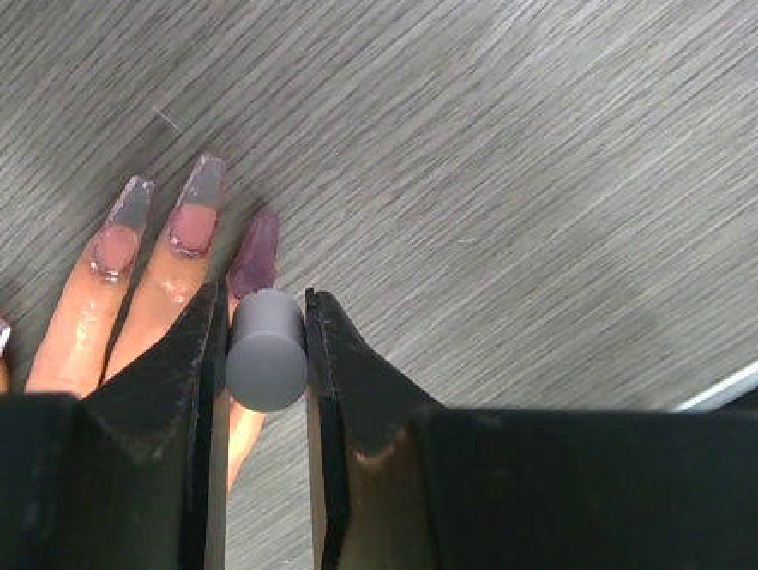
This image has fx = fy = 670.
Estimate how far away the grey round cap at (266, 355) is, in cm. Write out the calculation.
Real size: about 2.4 cm
Edges: (266, 289), (266, 411)
Size in pixels = 411 - 289 = 122 px
Distance from the camera = focal length * real size / size in pixels = 670 * 2.4 / 122 = 13.2 cm
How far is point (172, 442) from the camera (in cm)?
6.3
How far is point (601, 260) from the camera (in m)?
0.186
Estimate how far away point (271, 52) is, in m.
0.155
